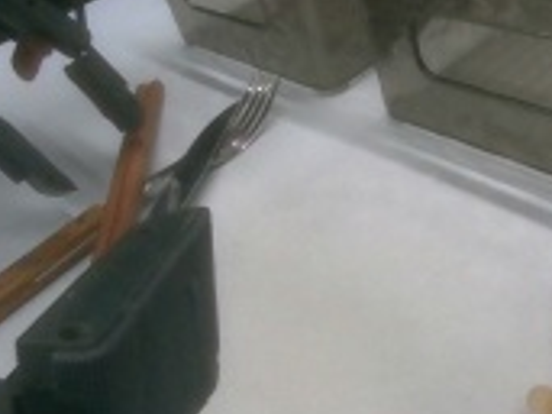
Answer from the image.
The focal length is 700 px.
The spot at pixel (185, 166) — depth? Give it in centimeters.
approx. 33.6 centimeters

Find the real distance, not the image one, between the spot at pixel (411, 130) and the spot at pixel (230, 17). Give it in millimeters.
approx. 131 millimeters

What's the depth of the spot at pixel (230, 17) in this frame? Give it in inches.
approx. 15.2 inches

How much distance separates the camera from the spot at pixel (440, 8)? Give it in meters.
approx. 0.254 meters

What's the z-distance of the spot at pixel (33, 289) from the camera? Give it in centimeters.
approx. 29.7 centimeters

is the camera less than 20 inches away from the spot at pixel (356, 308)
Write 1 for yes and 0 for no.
1

